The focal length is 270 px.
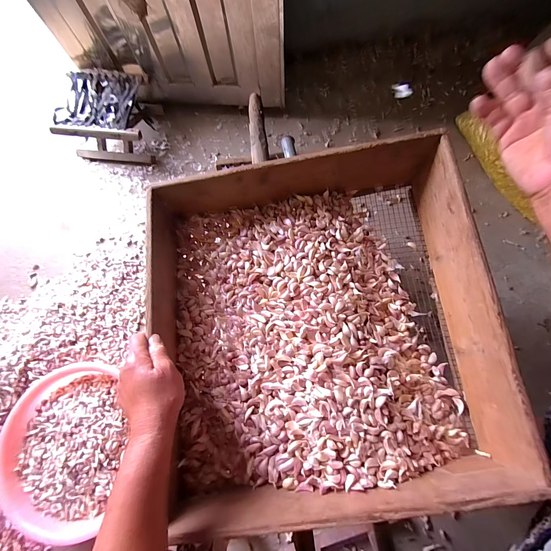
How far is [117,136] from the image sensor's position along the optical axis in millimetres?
827

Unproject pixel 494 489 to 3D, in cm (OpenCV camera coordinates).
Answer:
(26.1, 25.5, 32.1)

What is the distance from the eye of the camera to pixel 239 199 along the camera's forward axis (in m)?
0.492

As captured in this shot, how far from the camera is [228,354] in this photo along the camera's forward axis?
45.2 cm

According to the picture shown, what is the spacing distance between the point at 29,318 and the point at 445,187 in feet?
3.547

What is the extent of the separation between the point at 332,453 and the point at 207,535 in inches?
7.00

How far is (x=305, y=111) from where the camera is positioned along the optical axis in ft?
3.197

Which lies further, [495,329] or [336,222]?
[336,222]

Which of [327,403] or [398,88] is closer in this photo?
[398,88]

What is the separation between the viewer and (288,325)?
44.1 centimetres

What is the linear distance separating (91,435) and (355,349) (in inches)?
25.62

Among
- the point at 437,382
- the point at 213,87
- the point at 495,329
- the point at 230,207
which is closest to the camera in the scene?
the point at 495,329

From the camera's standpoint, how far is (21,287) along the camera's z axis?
0.837 metres

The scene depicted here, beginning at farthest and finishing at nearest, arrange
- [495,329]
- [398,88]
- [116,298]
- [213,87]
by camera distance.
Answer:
[213,87]
[116,298]
[495,329]
[398,88]

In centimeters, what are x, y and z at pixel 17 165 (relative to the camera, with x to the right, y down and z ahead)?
(-97.8, -41.6, 102.3)

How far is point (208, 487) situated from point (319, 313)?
0.994 feet

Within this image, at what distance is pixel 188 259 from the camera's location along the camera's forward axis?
50.9 cm

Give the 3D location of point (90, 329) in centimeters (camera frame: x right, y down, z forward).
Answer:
(-53.3, 15.6, 77.8)

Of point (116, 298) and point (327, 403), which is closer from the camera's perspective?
point (327, 403)

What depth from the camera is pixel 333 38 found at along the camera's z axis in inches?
38.70

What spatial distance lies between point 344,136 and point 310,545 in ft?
3.484

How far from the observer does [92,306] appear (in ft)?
2.609

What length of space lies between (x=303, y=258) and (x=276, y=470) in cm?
32.2
